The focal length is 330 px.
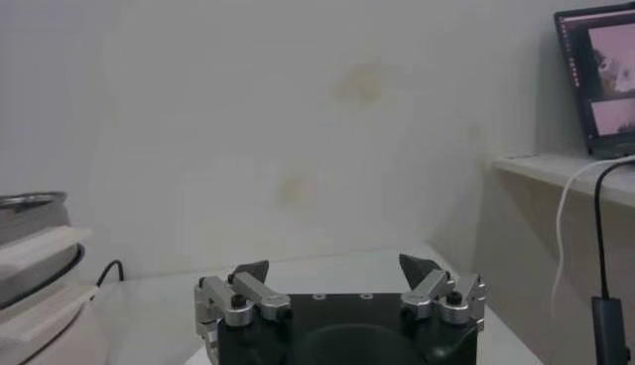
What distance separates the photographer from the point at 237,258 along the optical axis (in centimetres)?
64.5

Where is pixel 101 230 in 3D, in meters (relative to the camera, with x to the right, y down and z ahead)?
(-0.419, 0.080, 0.622)

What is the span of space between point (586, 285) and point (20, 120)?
115.0cm

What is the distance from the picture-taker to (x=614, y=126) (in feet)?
1.696

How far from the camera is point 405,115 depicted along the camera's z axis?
1.972 ft

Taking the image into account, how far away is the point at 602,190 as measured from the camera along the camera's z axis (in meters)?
0.376

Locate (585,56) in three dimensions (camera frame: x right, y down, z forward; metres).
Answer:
(0.444, -0.221, 0.540)

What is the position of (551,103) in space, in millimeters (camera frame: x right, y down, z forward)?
(436, -160, 610)

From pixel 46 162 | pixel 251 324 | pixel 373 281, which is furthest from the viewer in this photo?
pixel 46 162

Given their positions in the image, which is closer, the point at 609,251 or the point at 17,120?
the point at 17,120

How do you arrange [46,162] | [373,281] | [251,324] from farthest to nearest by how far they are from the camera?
[46,162], [373,281], [251,324]

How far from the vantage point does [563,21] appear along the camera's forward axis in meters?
0.547

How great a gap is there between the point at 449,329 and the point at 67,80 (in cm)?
70.0

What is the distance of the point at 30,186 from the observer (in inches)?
23.97

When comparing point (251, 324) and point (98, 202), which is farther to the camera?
point (98, 202)

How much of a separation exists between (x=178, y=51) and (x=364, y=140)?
36.3cm

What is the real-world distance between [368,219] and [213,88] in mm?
374

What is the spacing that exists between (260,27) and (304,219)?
0.353 metres

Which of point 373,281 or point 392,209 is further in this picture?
point 392,209

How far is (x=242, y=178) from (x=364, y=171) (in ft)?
0.753

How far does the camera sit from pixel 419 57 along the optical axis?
1.904ft

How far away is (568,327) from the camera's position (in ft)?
2.295

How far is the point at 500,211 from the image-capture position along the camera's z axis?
2.121ft
